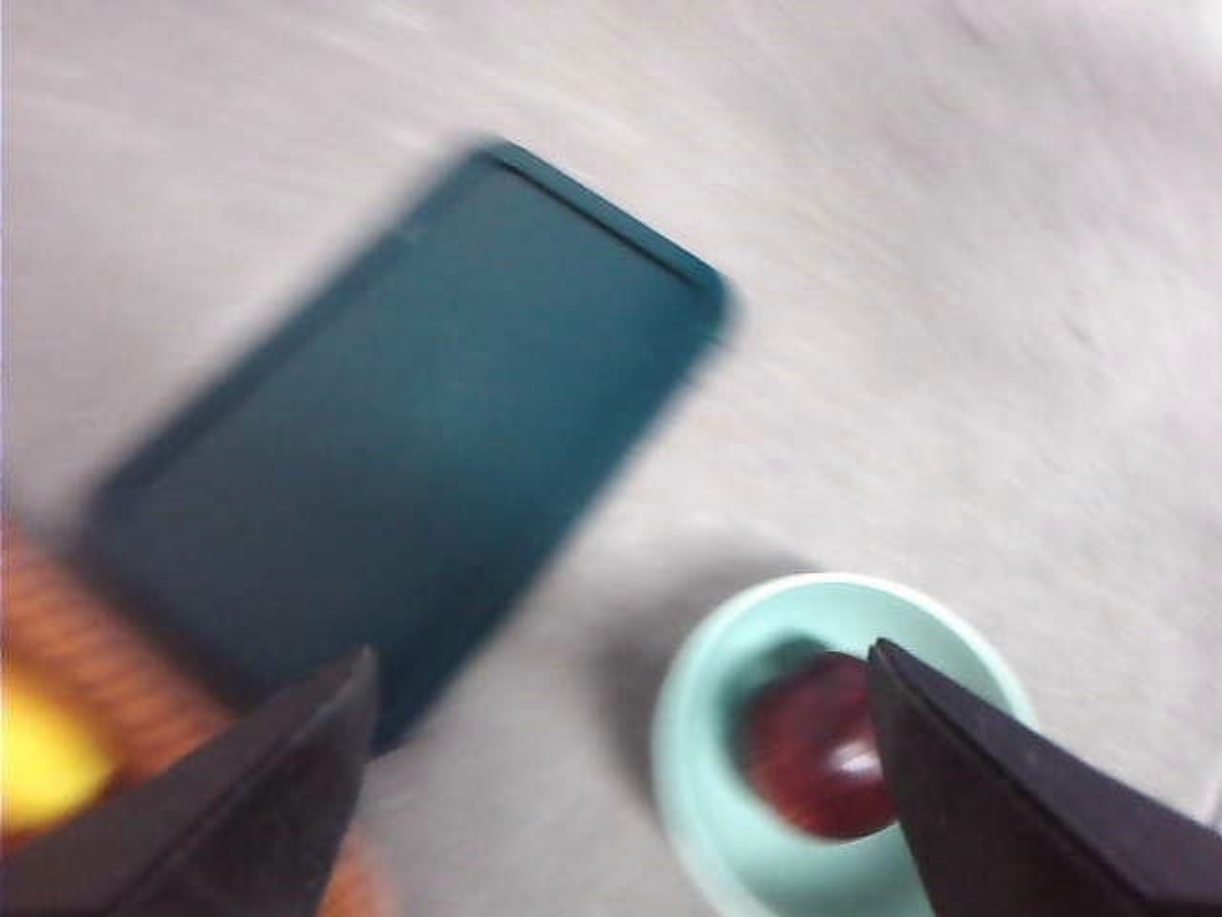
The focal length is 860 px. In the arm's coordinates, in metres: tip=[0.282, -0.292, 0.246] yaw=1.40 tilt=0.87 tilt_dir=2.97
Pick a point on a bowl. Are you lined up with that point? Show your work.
Bowl: at (757, 868)
Spot straight below the gripper: (632, 836)
Error right in the image ~ 0.044 m
Error up in the image ~ -0.011 m
Image right, in the arm's axes = (cos(yaw), sin(yaw)) = (cos(1.40), sin(1.40)) = (0.170, 0.985)
Image up, in the arm's axes = (-sin(yaw), cos(yaw)) = (-0.985, 0.170)
Move = error right * image right + error up * image up = 0.044 * (0.170, 0.985) + (-0.011) * (-0.985, 0.170) = (0.018, 0.041) m
New position = tip + move = (0.282, -0.292) + (0.018, 0.041) = (0.300, -0.251) m
Distance to move = sqrt(0.018**2 + 0.041**2) = 0.045 m
Lined up (within 0.02 m)? 0.045 >= 0.02, so no
